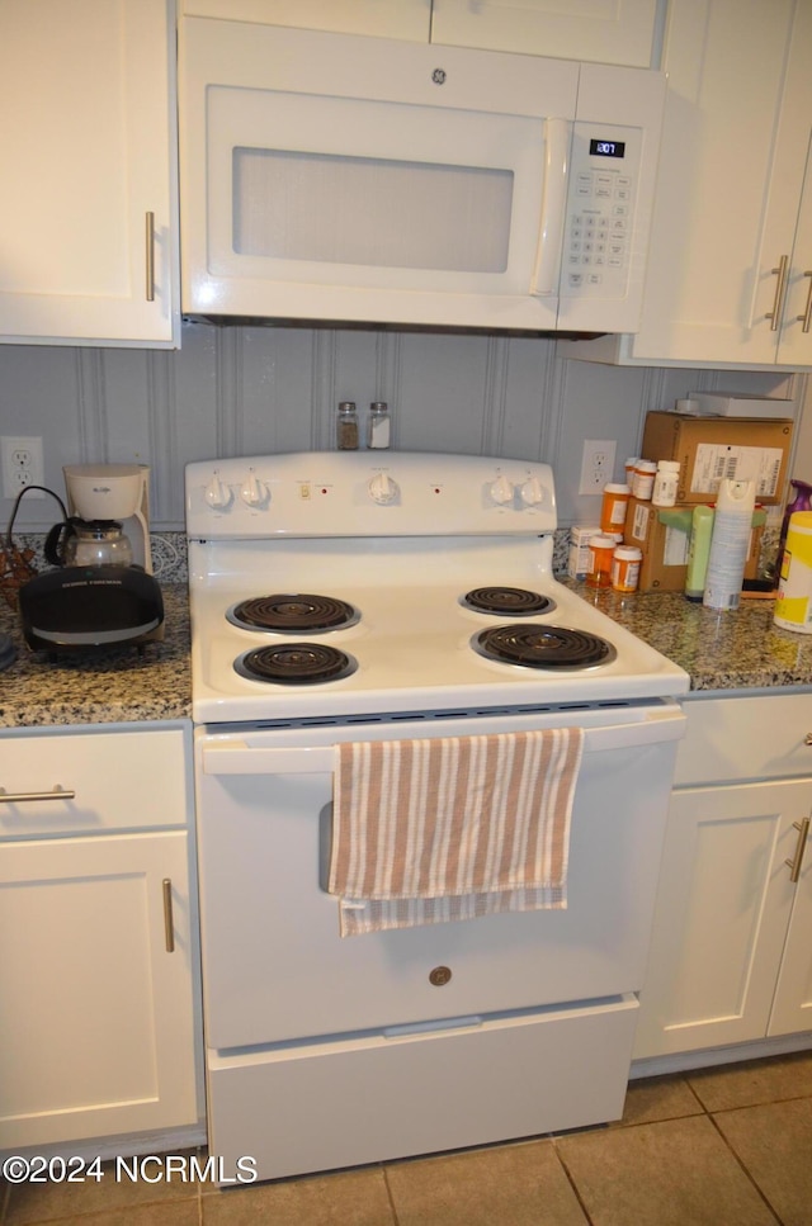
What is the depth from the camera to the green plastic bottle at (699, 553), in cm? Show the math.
Edge pixels: (704, 505), (695, 600)
Real size parallel to the image plane ~ 19.4 cm
Apparent size = sqrt((704 - 695)**2 + (600 - 505)**2) = 95 px
Focal length ~ 940 px
Depth = focal length * real size / apparent size = 940 * 19.4 / 95 = 192.0 cm
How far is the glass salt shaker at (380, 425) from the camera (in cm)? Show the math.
Edge pixels: (379, 401), (378, 449)
Real size parallel to the image plane ~ 9.8 cm
Apparent size = sqrt((379 - 378)**2 + (449 - 401)**2) = 48 px
Depth = focal length * real size / apparent size = 940 * 9.8 / 48 = 191.9 cm
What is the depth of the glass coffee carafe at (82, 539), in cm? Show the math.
Edge pixels: (44, 545), (130, 545)
Real size parallel to the image plane ~ 14.9 cm
Apparent size = 130 - 44 = 86 px
Depth = focal length * real size / apparent size = 940 * 14.9 / 86 = 162.9 cm
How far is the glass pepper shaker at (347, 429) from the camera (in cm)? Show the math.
Edge pixels: (347, 401), (347, 451)
Real size parallel to the image plane ~ 10.2 cm
Apparent size = 451 - 401 = 50 px
Depth = focal length * real size / apparent size = 940 * 10.2 / 50 = 191.8 cm
